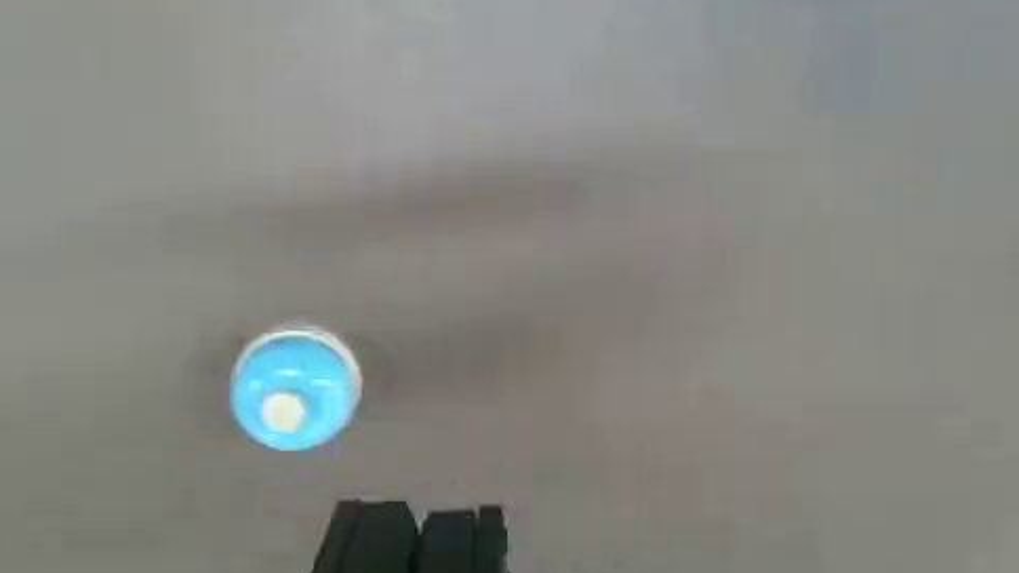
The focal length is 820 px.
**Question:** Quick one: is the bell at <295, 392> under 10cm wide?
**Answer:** yes

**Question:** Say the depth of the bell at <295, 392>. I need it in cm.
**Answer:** About 39.3cm from the camera.

